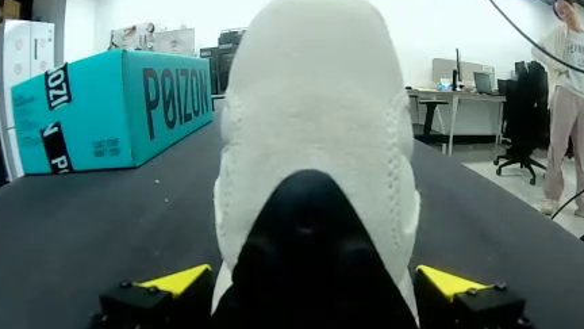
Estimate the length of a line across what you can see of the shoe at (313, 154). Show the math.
True span ≈ 5.6 cm
Edge pixels: (221, 152), (411, 157)
Span in the image = √((411 - 221)² + (157 - 152)²) = 190 px
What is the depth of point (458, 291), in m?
0.074
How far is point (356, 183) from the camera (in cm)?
7.4
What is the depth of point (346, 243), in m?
0.067
